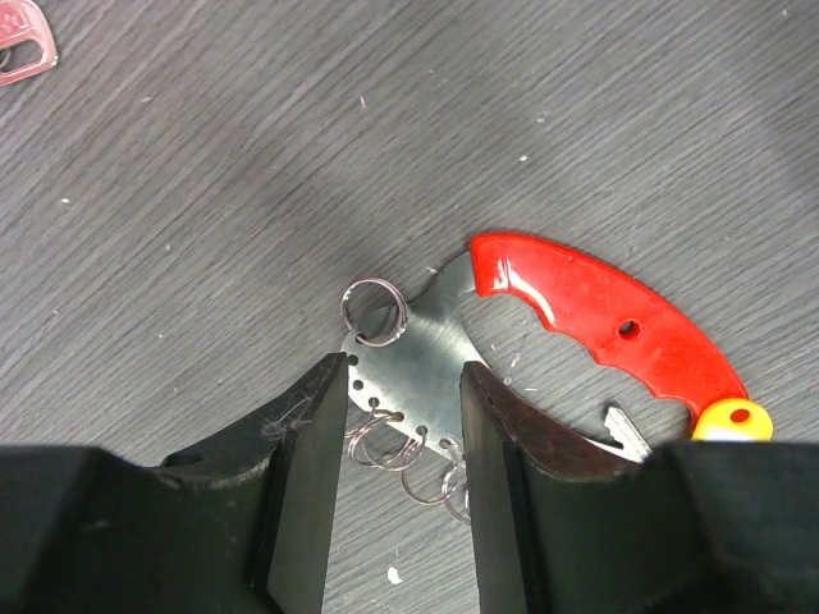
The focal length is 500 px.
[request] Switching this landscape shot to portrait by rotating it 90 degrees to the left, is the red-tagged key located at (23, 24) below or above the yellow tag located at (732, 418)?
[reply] below
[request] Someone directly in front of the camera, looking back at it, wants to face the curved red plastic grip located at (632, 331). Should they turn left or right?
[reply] left
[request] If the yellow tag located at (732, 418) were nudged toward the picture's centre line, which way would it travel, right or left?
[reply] left
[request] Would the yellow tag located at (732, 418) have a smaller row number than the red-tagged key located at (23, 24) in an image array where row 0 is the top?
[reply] no
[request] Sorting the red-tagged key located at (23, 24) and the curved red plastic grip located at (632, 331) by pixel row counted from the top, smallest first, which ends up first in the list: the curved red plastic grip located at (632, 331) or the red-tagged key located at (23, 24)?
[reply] the red-tagged key
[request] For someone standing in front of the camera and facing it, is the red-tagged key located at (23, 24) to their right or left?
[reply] right
